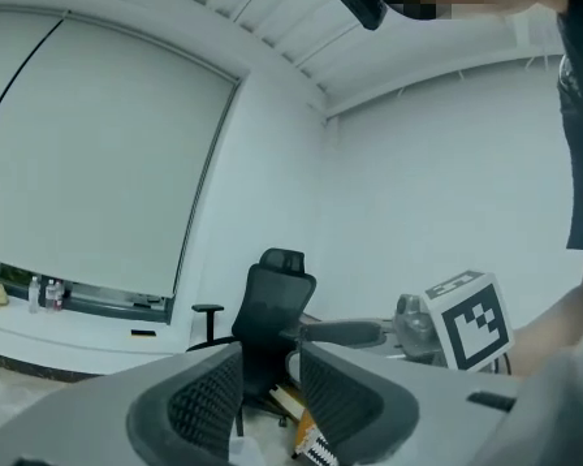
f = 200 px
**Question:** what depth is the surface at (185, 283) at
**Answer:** 1.11 metres or so.

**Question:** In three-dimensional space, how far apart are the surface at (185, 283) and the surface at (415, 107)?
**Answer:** ~2.26 metres

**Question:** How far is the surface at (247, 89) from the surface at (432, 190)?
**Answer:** Approximately 1.61 metres.

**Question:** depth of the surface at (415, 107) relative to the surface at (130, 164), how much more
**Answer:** The surface at (415, 107) sits 0.40 metres further back.

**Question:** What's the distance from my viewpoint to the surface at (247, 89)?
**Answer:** That's 1.43 metres.

